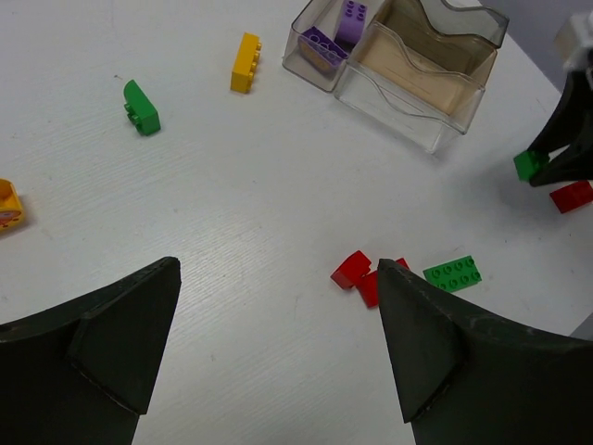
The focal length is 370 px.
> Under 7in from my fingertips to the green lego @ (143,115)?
No
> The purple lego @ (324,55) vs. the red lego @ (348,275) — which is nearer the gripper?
The red lego sits closer.
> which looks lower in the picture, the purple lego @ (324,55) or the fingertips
The fingertips are lower in the picture.
